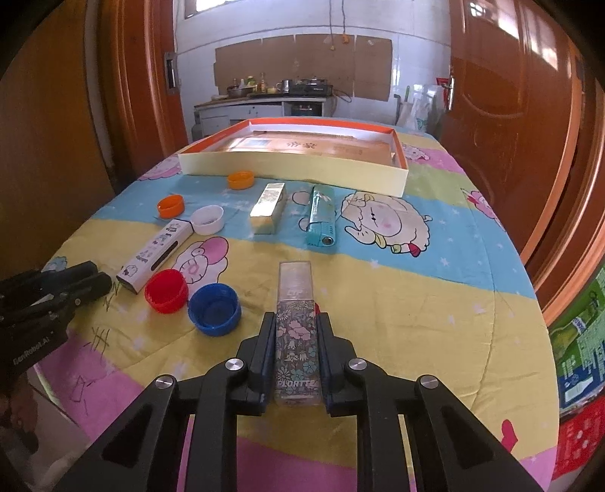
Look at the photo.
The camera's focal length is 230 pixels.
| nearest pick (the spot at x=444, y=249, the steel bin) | Not found |
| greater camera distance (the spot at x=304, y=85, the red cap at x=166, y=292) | The spot at x=304, y=85 |
